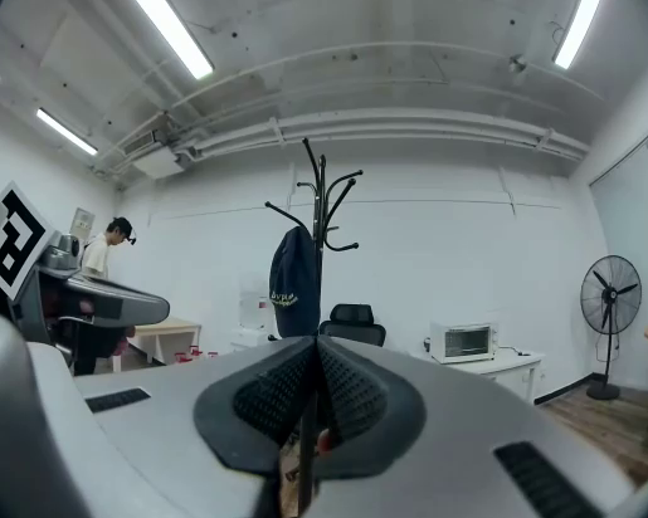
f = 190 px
> So how far is point [378, 249] from point [435, 165] in m? Number only.
1.22
> Could you estimate how far point [435, 165] is from the camera in m? Number only.
1.84
> Point [378, 249] — depth in m? Number only.
1.81
> How far is point [194, 210] from where the picture was taken in m? Number only.
2.46
> If you stretched a string from point [456, 240] straight to point [361, 218], how long would it be in m? Number only.
0.97
> What depth does the camera see point [170, 86] at in m? Number only.
1.31
